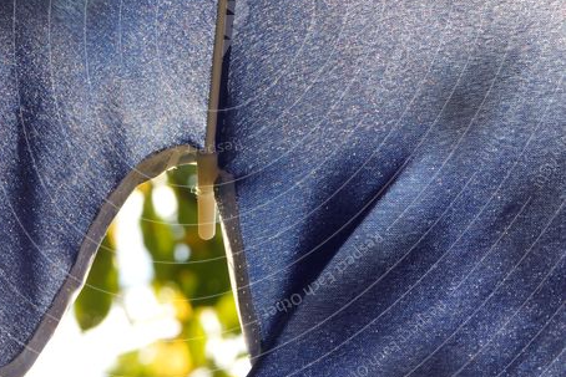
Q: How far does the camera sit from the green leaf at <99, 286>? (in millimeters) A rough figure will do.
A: 1153 mm.
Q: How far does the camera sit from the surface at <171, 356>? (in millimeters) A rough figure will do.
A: 1200 mm.
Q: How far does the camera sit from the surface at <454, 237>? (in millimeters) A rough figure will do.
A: 825 mm.
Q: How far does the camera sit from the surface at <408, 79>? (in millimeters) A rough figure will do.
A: 821 mm.
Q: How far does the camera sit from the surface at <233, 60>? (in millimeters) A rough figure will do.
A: 834 mm.
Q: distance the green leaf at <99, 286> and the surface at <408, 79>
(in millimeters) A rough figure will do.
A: 412 mm.
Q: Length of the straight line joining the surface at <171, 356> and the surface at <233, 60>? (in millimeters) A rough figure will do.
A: 432 mm.
